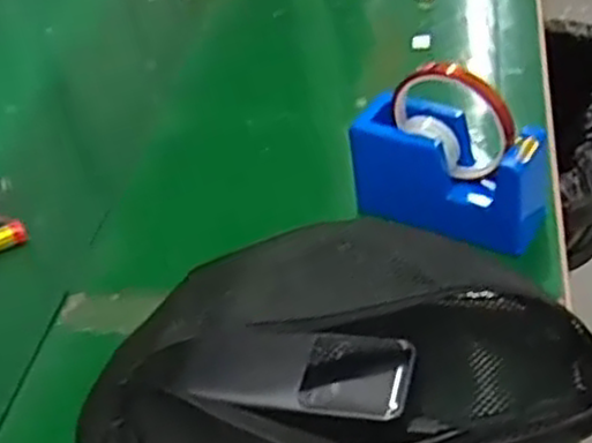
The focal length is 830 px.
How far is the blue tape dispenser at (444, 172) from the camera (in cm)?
56.6
